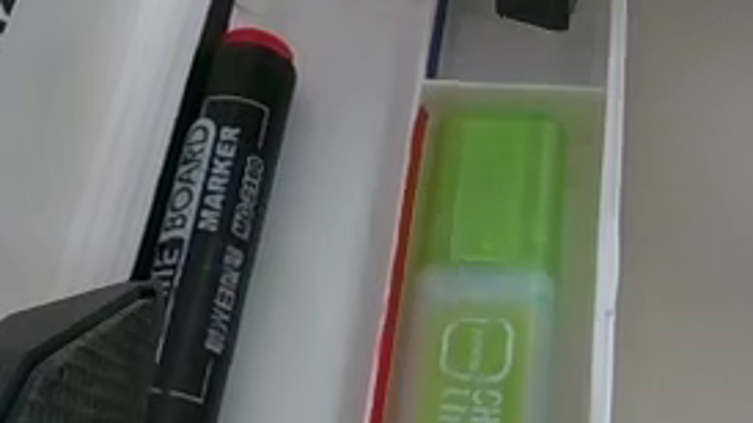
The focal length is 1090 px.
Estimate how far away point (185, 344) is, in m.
0.18
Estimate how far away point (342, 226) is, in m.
0.21
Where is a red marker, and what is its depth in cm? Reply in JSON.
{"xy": [218, 199], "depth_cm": 18.9}
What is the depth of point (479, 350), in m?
0.18
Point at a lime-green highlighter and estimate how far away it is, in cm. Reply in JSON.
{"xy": [474, 350], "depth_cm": 18.2}
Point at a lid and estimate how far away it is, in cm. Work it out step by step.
Location: (498, 157)
Edge pixels: (431, 184), (560, 193)
Size in the image = √((560 - 431)² + (193 - 184)²) = 129 px
Physical size ≈ 2.3 cm
Depth = focal length × physical size / size in the image = 1090 × 2.3 / 129 = 19.4 cm
